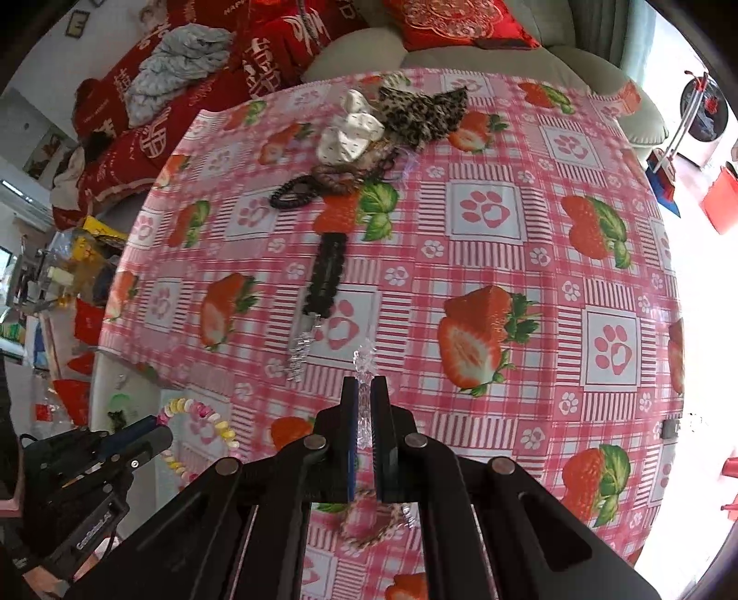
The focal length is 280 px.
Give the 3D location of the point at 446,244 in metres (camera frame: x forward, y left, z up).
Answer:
(0.239, -0.075, 0.062)

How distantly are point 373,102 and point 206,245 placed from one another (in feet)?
0.885

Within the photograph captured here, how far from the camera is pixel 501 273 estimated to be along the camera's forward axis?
218 millimetres

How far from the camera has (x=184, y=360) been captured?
280mm

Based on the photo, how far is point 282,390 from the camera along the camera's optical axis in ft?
0.789

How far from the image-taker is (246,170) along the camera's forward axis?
34.2 cm

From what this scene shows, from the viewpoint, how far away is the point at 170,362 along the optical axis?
28.5cm

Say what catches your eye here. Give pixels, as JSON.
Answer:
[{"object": "clear crystal bead bracelet", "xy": [365, 363]}]

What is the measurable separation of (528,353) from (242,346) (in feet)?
0.847

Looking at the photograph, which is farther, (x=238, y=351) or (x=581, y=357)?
(x=238, y=351)

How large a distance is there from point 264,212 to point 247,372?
0.182 m

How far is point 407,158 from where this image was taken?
272mm

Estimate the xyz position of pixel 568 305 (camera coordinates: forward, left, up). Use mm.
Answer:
(194, -175, 8)

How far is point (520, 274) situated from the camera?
214 millimetres

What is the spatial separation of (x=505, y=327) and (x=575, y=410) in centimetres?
9.5

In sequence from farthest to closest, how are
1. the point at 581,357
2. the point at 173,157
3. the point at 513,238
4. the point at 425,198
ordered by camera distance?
1. the point at 173,157
2. the point at 425,198
3. the point at 513,238
4. the point at 581,357

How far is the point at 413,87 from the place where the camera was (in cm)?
31.5

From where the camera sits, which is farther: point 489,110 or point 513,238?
point 489,110
